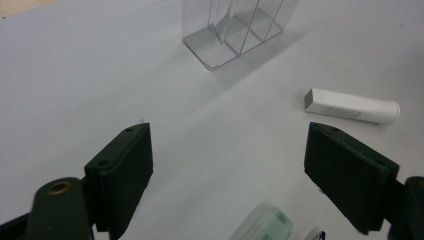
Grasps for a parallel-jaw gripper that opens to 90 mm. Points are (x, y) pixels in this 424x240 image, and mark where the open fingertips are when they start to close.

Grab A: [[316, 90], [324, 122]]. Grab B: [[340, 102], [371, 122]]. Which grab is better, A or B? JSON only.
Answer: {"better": "A", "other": "too_narrow"}

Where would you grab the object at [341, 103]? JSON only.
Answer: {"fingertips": [[344, 89], [356, 135]]}

